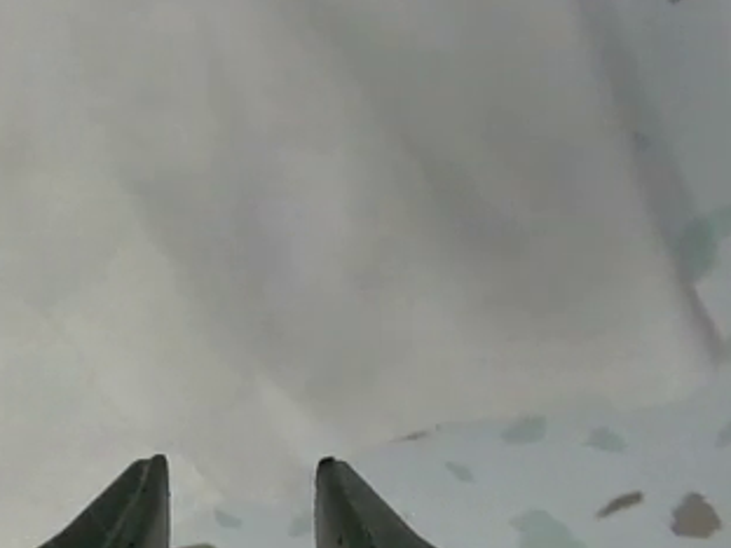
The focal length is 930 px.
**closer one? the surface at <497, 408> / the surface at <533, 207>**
the surface at <533, 207>

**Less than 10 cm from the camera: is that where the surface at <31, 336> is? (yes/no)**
no

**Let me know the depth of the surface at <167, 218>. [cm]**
about 16.6 cm

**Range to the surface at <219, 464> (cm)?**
about 21.0 cm

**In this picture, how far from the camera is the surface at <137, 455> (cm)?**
about 20.5 cm

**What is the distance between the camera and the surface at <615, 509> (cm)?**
about 23.6 cm

